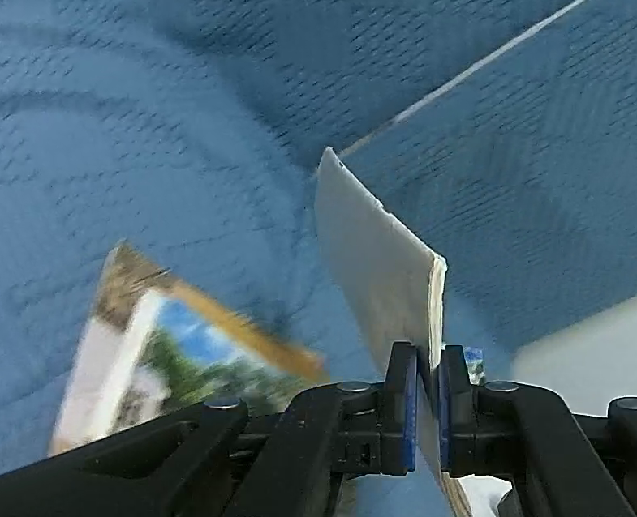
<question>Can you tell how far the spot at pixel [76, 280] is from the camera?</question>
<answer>0.373 m.</answer>
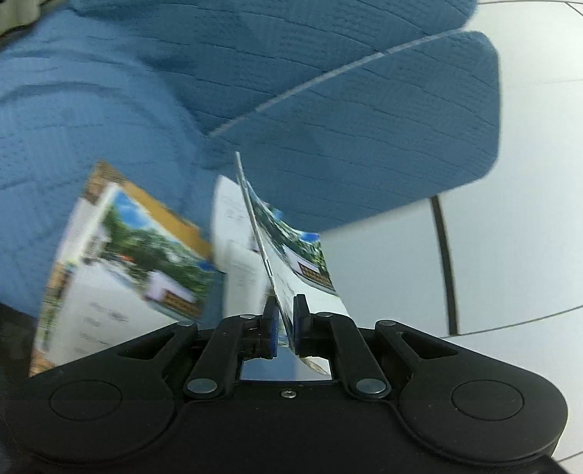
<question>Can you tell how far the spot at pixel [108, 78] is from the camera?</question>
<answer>0.305 m.</answer>
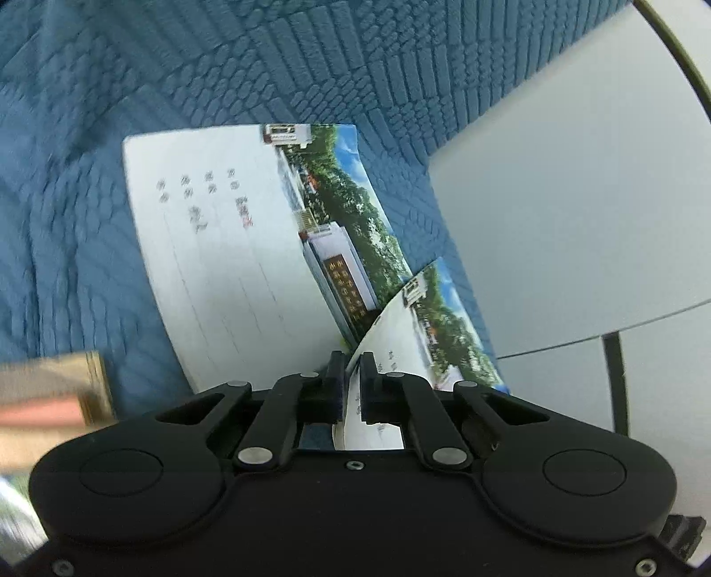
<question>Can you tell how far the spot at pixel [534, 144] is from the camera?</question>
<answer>0.315 m.</answer>
